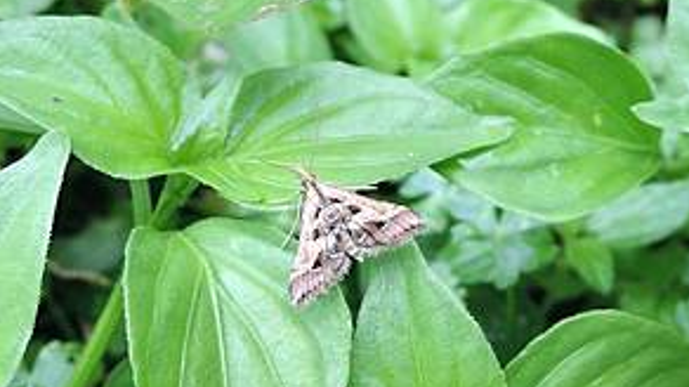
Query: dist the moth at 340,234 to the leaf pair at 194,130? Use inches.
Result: 0.9
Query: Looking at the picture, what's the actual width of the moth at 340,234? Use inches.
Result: 0.5
